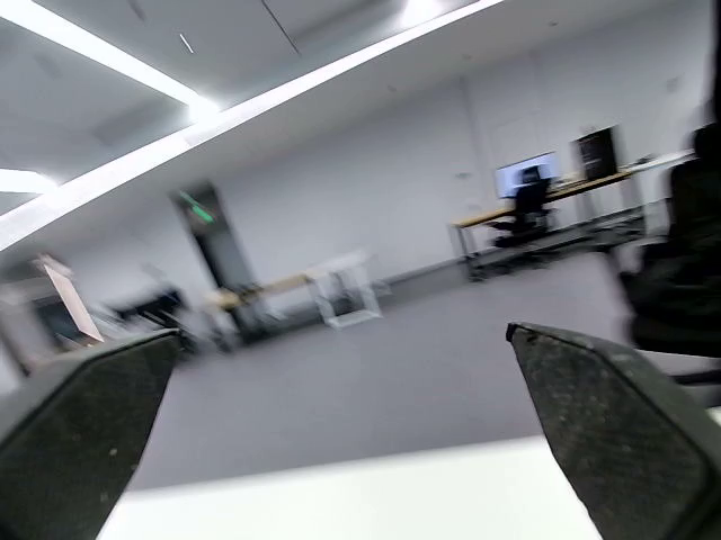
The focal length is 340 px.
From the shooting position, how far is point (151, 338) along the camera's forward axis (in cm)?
8.2

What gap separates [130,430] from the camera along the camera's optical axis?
0.243ft

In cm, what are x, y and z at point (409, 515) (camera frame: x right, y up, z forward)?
(4.9, -19.7, 31.0)

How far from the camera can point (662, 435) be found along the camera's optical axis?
49 mm

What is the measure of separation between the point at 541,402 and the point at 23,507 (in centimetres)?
10.0

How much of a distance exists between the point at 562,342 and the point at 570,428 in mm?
18

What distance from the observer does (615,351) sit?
0.063m

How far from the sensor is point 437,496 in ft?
1.046

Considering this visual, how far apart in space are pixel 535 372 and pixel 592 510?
0.030 meters

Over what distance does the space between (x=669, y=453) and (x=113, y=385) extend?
0.312 ft

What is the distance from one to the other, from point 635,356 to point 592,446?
1.9 centimetres

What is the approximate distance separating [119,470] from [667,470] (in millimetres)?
96

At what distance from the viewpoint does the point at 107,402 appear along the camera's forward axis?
67 millimetres

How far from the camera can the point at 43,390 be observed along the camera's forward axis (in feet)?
0.179

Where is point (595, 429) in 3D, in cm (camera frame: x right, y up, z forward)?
(4.5, -2.4, 6.4)

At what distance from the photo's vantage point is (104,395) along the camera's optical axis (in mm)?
66

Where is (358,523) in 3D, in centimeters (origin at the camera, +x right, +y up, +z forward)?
(0.3, -20.9, 31.7)

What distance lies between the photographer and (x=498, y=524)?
27.9cm
